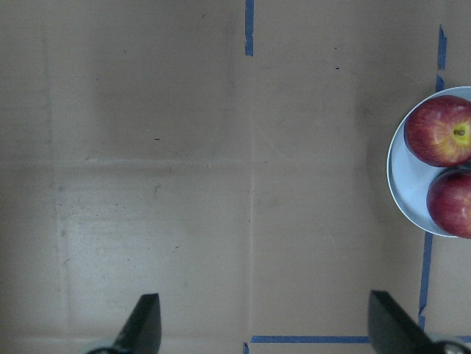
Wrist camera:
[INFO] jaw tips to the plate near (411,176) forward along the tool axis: 271 millimetres
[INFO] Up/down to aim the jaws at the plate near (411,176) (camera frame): up
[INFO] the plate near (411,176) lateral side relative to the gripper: right
